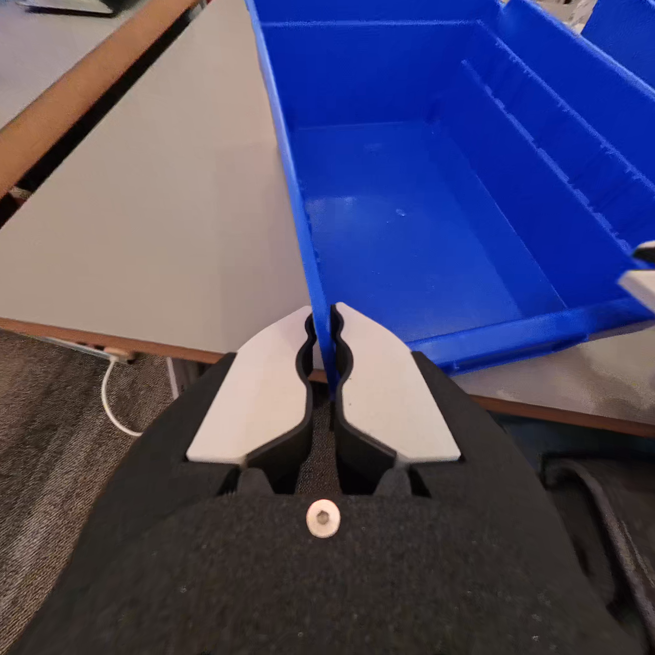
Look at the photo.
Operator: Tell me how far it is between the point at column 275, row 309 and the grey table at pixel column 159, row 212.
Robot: ~14.3 cm
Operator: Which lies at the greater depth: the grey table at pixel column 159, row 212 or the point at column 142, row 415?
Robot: The point at column 142, row 415
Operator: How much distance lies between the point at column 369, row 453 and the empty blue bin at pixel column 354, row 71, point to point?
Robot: ~32.7 cm
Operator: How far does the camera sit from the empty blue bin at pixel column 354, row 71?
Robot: ~25.4 cm
